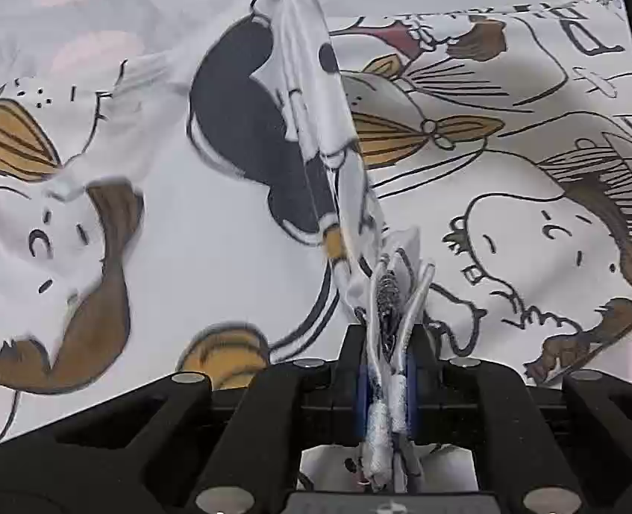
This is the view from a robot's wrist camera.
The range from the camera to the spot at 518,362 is 211 millimetres.
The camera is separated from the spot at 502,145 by 296 millimetres.
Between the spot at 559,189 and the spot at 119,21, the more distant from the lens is the spot at 119,21.
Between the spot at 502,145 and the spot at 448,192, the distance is 54 millimetres.
